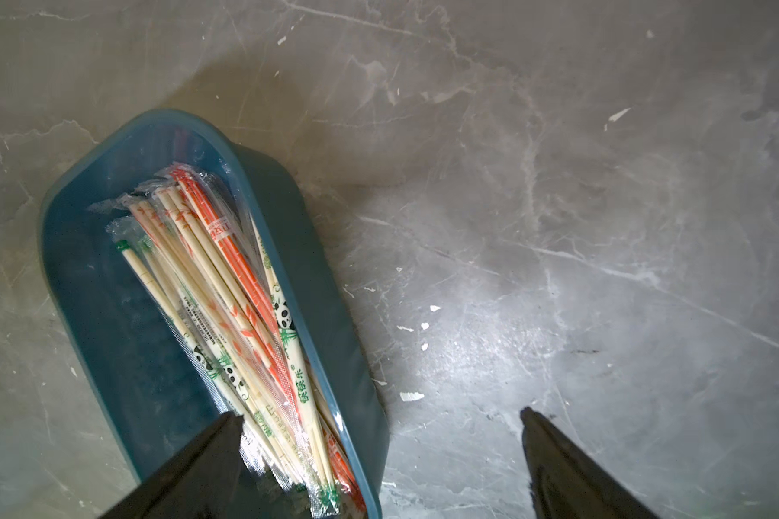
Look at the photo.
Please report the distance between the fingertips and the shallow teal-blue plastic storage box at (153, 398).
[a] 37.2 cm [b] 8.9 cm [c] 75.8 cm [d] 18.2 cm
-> d
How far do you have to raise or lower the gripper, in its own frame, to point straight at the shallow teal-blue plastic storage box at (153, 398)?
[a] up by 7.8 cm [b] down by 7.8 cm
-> b
